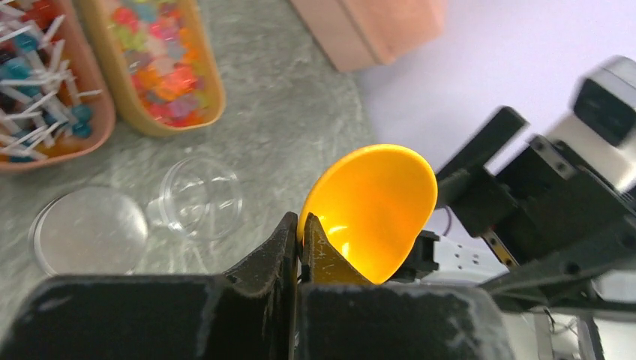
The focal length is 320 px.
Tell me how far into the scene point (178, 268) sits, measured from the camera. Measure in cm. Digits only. 33.6
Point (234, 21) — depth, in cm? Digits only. 44.8
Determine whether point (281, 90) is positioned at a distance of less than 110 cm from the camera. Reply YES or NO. YES.
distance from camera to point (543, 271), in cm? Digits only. 20.3
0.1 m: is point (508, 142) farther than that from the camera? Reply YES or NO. YES.
